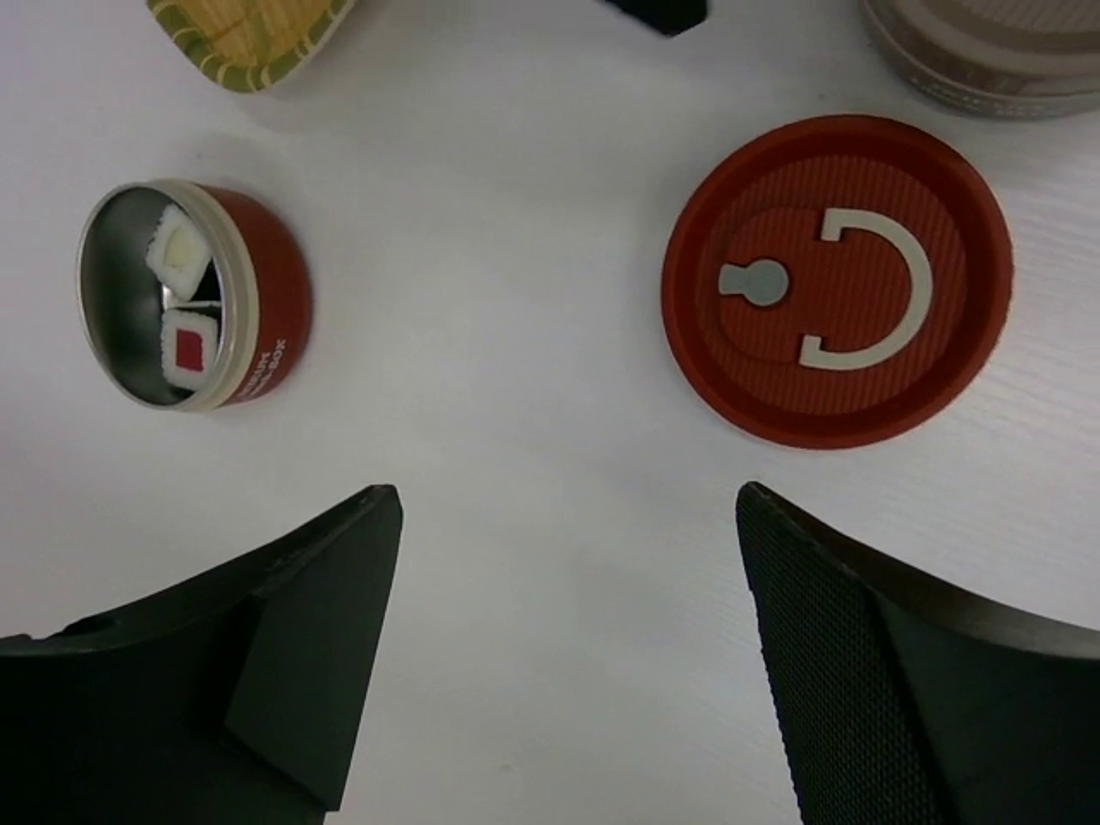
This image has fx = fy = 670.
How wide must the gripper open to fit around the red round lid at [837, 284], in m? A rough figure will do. It's about 0.11 meters across.
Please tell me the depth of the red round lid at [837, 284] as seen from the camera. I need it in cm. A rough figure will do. Roughly 23 centimeters from the viewpoint.
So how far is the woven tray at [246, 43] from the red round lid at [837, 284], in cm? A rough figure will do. 29 centimeters or so.
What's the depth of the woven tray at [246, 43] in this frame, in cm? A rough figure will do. Maybe 31 centimeters.
